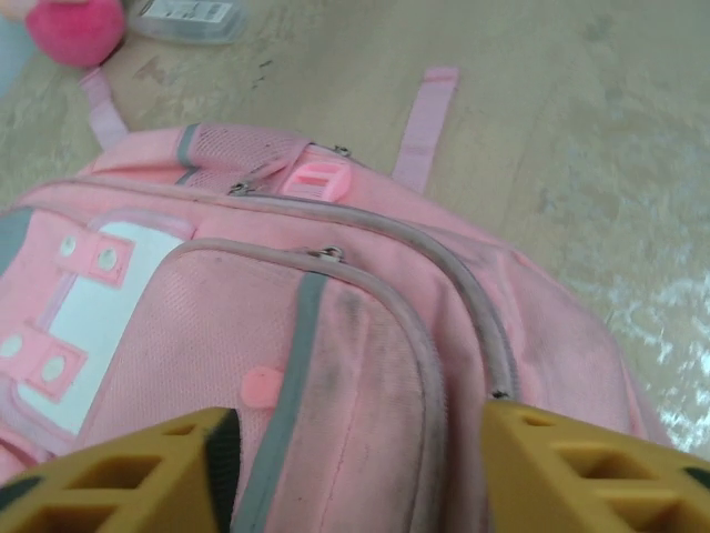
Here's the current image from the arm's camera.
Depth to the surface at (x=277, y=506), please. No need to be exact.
12 cm
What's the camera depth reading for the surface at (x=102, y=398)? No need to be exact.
18 cm
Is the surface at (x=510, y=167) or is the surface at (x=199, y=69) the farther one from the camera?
The surface at (x=199, y=69)
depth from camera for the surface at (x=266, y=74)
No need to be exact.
37 cm
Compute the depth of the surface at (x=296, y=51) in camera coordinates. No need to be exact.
37 cm
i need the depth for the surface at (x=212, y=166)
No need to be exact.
27 cm
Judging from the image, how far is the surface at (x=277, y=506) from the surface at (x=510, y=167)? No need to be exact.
23 cm
